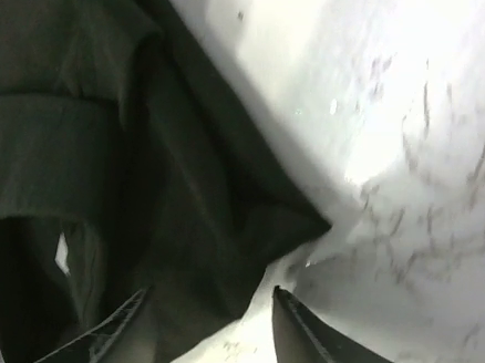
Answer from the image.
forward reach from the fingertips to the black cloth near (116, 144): 0.044 metres
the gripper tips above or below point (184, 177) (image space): below
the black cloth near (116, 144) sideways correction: 0.034 metres to the left
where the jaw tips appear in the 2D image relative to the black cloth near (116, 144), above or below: below
